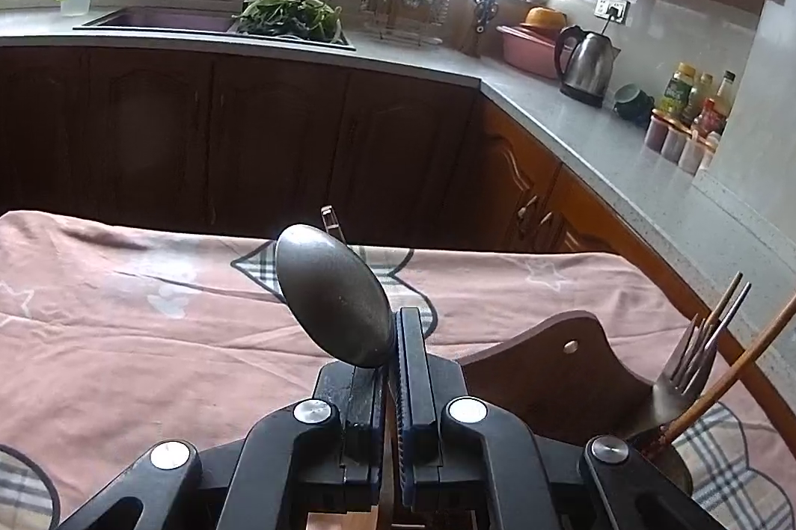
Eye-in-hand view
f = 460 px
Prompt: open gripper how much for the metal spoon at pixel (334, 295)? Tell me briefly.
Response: The physical width of the metal spoon at pixel (334, 295) comes out to 1.9 centimetres.

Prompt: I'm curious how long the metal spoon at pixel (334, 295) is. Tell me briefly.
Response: The maximum extent of the metal spoon at pixel (334, 295) is roughly 3.7 centimetres.

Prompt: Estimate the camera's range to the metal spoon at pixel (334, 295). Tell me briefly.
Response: The metal spoon at pixel (334, 295) sits 9.2 centimetres from the camera.

